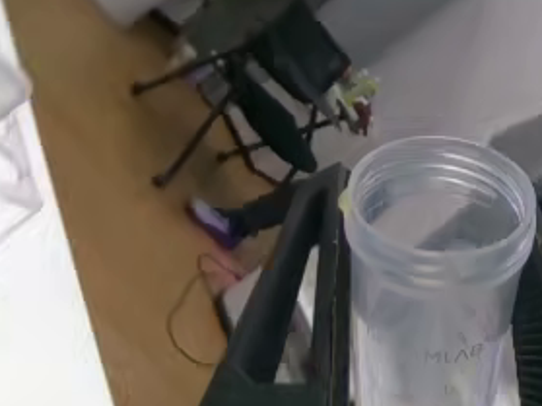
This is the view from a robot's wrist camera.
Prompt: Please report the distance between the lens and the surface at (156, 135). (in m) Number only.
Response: 2.69

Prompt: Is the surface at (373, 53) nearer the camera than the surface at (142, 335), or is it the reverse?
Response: surface at (142, 335)

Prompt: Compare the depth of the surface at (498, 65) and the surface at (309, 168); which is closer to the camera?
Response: surface at (309, 168)

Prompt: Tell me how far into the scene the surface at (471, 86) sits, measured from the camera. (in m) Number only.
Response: 3.41

